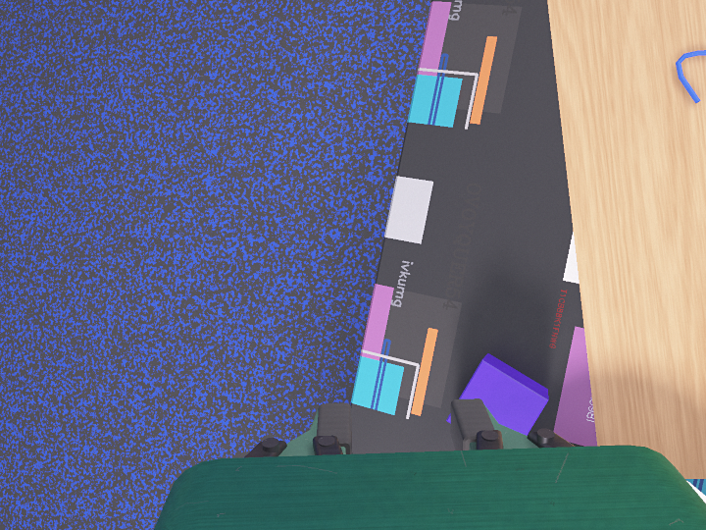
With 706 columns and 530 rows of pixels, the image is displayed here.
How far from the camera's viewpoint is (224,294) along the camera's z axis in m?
1.397

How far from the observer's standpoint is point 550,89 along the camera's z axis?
1.578 feet

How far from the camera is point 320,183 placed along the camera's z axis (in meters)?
1.336

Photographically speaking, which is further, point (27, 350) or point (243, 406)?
point (27, 350)

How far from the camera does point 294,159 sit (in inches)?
53.46

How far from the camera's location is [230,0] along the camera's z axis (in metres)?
1.430

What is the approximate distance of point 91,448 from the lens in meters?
1.490

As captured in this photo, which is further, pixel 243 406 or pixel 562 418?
pixel 243 406

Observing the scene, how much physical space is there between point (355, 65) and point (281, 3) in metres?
0.247

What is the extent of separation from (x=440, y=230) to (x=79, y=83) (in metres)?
1.392

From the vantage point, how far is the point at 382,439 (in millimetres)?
509

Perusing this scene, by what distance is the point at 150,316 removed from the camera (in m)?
1.456

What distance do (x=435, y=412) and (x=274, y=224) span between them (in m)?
0.931

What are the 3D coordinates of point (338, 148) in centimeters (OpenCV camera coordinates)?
(-3.2, -26.0, 132.6)

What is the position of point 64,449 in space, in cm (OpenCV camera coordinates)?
(-73.8, 47.0, 151.5)

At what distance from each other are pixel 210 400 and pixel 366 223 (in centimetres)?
55.7
